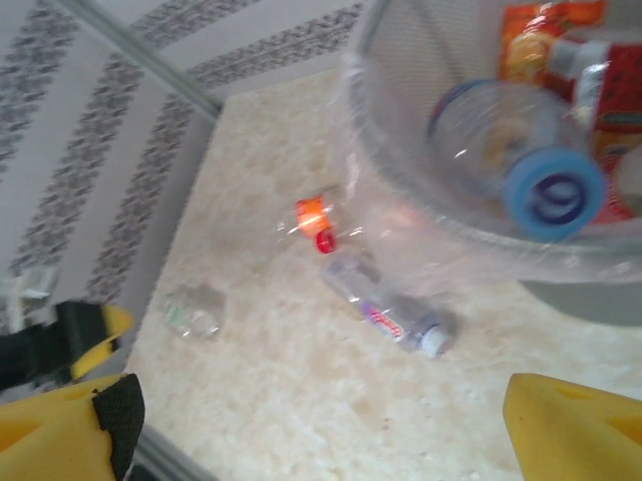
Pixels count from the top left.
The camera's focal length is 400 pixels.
### From the wrist camera's view, if the gripper slides right, is it moving toward or away from the blue cap seen at column 556, row 187?
toward

### Reading the image line by line, starting at the top like a page of text, which of the bottle seen at column 415, row 326 or the blue cap seen at column 556, row 187 comes earlier?
the blue cap

### A card covers exactly one half of the image, left or right. Which half must it be if the blue cap seen at column 556, row 187 is hidden?
right

